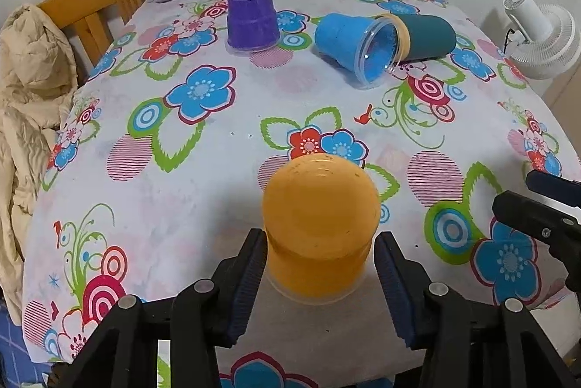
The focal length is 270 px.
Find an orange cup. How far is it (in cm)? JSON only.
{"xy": [320, 223], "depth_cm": 11.5}
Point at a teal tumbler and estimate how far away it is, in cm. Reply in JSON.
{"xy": [424, 37], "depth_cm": 28.1}
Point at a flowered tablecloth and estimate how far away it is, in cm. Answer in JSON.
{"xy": [193, 166], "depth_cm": 21.5}
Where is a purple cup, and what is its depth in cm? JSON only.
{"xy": [252, 15], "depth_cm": 26.6}
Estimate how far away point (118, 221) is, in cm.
18.0
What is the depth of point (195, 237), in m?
0.182
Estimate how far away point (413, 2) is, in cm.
44.7
